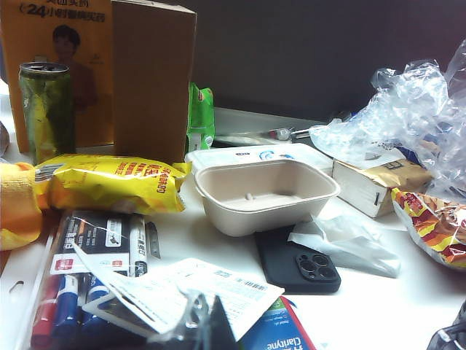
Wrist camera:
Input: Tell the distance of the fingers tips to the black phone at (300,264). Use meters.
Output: Approximately 0.280 metres.
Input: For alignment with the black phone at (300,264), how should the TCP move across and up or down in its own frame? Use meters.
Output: Right 0.073 metres and down 0.178 metres.
